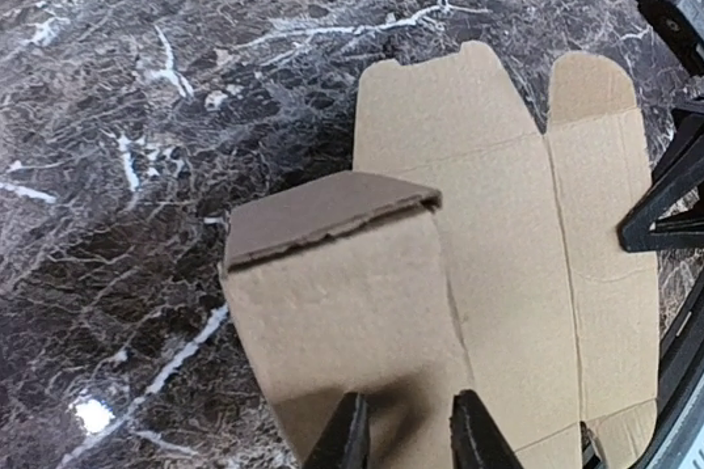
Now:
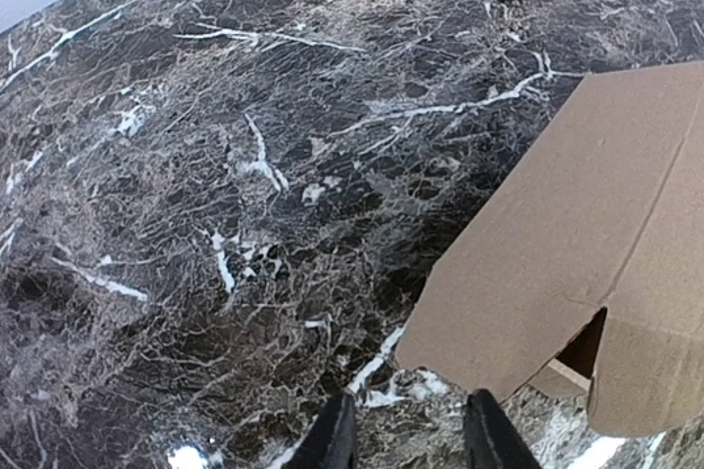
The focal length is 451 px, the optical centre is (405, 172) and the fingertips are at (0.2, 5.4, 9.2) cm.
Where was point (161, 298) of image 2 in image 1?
[68, 199]
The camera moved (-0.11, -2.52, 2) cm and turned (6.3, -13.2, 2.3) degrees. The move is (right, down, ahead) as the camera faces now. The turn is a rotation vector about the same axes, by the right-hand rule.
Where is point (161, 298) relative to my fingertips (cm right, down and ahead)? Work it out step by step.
Same point in image 1: (68, 199)
Lens distortion: too large to triangulate
Estimated depth ≈ 23.2 cm
Right of the camera ≈ -14.4 cm
Down from the camera ≈ 7.4 cm
From the fingertips = (right, down, depth) - fingertips = (-14.4, 7.4, 23.2) - (0.2, 5.4, 9.2) = (-14.6, 2.0, 14.0) cm
Between the fingers? no
